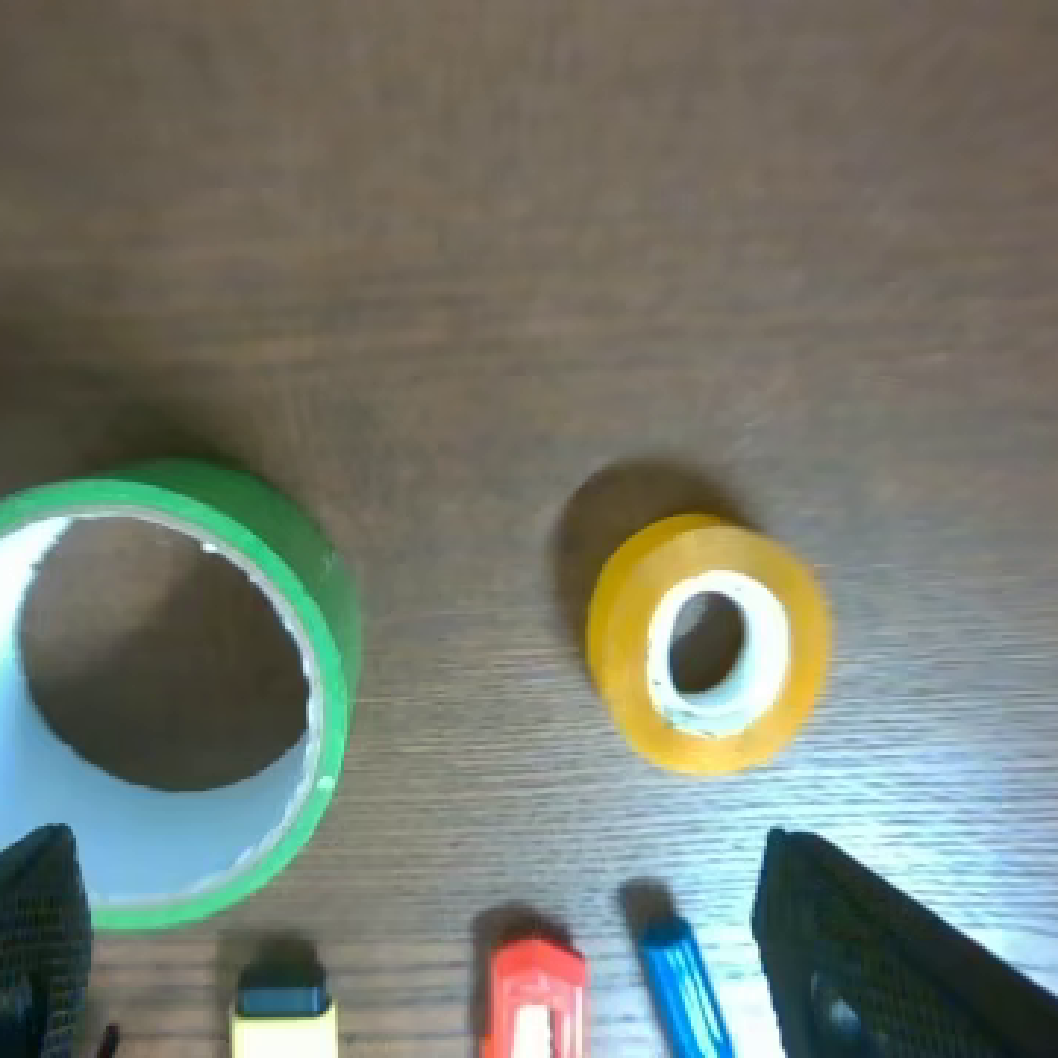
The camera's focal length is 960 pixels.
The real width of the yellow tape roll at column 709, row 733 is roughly 55 mm.
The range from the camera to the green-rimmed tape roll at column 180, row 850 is 204 mm.
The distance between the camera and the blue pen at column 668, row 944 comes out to 231 mm.
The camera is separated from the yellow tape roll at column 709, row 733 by 217 mm.
